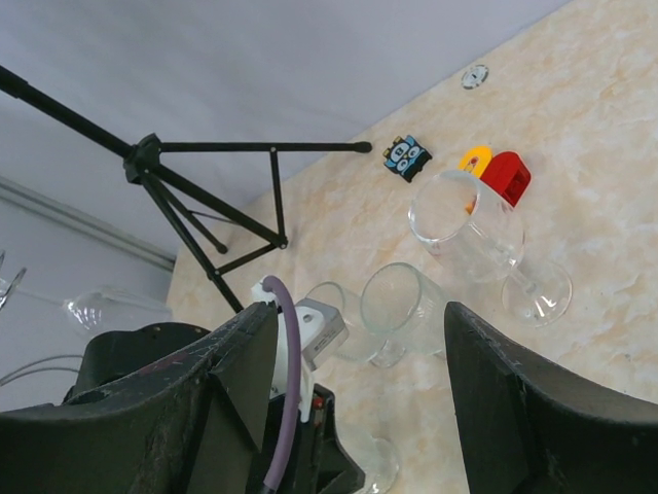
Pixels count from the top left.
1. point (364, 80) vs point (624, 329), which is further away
The more distant is point (364, 80).
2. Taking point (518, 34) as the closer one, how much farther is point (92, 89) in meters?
The gap is 0.112m.
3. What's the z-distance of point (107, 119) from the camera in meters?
0.743m, roughly.
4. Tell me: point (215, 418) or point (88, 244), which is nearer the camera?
Point (215, 418) is closer to the camera.
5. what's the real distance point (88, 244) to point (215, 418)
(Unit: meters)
About 0.977m apart.
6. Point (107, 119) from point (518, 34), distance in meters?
0.638m or so.
